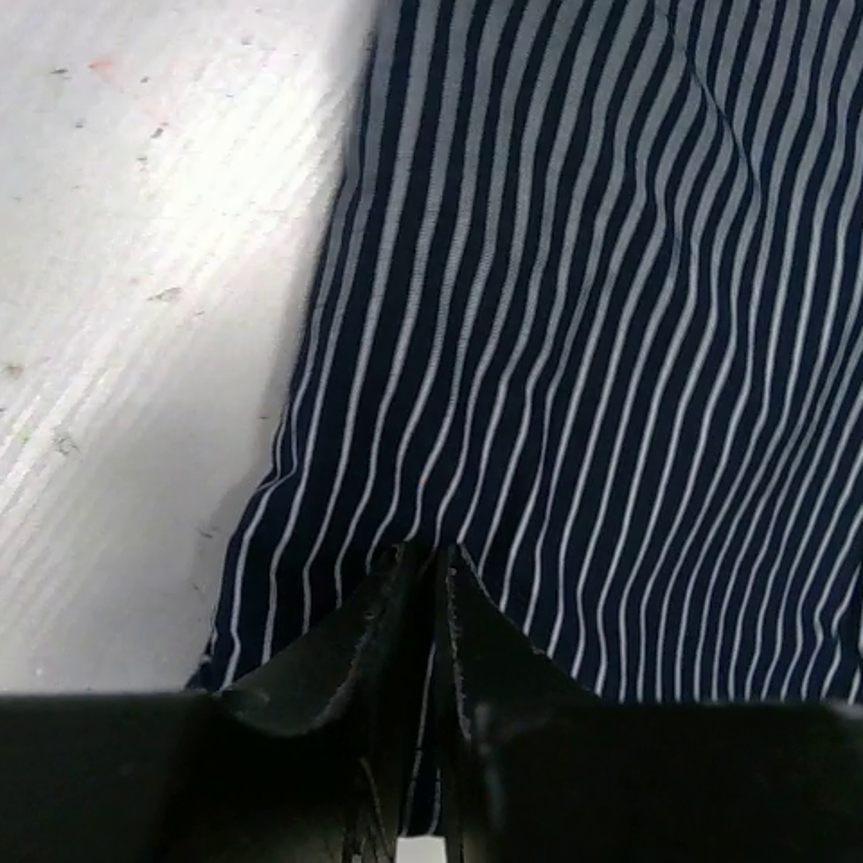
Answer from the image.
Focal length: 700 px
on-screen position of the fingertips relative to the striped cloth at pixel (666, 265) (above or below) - below
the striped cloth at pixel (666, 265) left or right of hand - right
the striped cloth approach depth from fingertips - 5.1 cm
